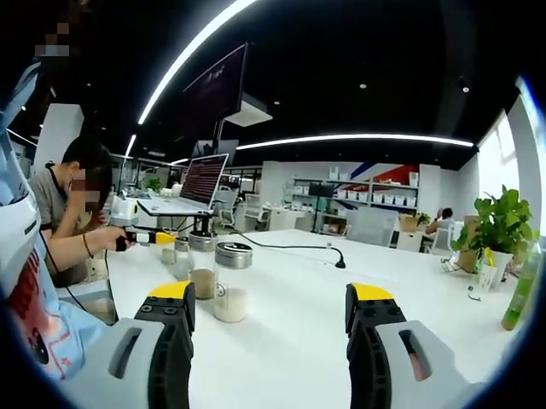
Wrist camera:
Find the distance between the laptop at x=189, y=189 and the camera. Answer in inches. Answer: About 32.3 in from the camera.
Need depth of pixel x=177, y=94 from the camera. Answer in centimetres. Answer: It's about 247.2 cm away.
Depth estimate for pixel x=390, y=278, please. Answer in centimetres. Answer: About 44.4 cm from the camera.
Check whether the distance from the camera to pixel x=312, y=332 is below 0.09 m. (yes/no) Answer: No
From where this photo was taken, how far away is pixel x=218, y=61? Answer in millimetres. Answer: Roughly 627 mm.
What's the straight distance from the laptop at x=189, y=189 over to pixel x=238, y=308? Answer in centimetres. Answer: Best guess: 72.6 cm.
